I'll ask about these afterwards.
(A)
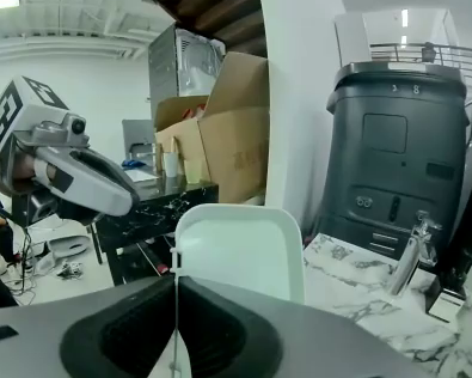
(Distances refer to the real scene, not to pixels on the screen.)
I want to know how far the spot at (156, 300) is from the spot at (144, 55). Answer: 143.2 inches
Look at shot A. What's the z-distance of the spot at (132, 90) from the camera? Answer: 96.3 inches
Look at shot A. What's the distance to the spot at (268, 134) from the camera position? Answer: 41.2 inches
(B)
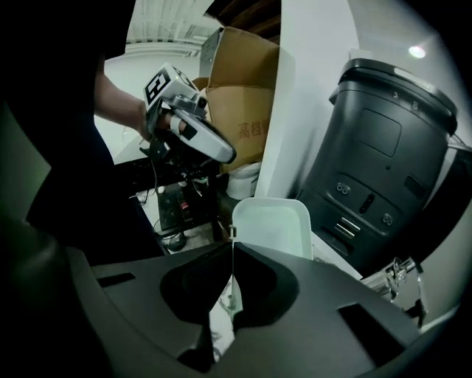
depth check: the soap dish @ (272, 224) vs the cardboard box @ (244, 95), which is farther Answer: the cardboard box
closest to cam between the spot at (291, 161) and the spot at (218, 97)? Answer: the spot at (218, 97)
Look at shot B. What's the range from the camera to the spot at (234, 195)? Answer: 43.6 inches
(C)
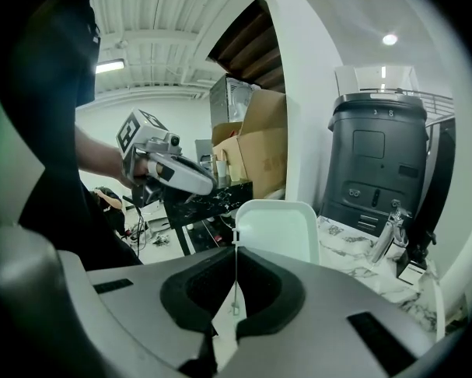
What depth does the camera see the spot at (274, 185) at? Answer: 34.0 inches
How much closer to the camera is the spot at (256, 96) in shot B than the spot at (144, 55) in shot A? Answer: 74.4 inches
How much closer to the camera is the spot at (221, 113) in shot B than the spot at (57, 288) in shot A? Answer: 14.0 inches
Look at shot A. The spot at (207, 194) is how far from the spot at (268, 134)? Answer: 21.5 inches
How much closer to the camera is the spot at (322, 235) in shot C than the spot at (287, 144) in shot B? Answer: 7.2 inches
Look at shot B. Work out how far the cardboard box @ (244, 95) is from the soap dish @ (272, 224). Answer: 25.2 inches
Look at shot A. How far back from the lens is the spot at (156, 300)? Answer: 3.1 inches
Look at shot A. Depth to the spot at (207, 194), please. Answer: 29.0 inches
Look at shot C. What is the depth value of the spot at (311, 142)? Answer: 25.4 inches
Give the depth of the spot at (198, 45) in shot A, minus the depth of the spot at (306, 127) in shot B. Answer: 29.5 inches
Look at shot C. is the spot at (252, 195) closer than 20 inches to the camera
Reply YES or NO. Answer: NO
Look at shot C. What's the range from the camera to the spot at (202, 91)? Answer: 88.4 inches
